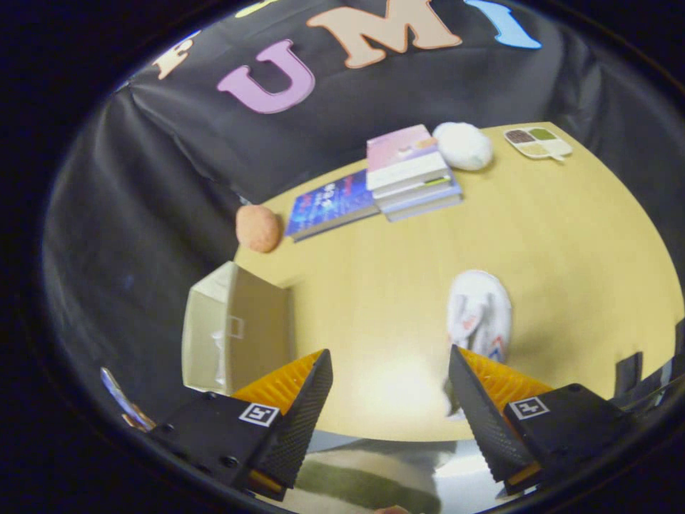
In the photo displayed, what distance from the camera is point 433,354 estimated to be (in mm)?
302

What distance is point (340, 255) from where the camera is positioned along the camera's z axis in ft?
1.704

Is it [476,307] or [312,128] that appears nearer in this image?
[476,307]

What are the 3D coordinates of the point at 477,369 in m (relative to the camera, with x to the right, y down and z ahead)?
(0.069, 0.070, 0.096)

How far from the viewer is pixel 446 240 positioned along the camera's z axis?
39.5 cm

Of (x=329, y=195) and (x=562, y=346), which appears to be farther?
(x=329, y=195)

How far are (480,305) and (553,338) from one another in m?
0.139

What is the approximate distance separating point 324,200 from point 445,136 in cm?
35.8

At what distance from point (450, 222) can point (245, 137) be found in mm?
825

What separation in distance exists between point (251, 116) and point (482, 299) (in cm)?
94.5

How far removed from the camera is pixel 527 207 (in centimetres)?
33.2

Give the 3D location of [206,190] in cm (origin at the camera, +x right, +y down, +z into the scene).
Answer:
(-61.1, -32.6, 86.5)

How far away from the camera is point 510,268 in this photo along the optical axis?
302 millimetres

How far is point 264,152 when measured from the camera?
0.809m

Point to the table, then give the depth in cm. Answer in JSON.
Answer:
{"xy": [571, 271], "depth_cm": 23.5}

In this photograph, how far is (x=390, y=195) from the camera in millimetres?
444

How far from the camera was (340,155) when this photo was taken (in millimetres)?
811

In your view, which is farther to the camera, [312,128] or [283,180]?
[283,180]
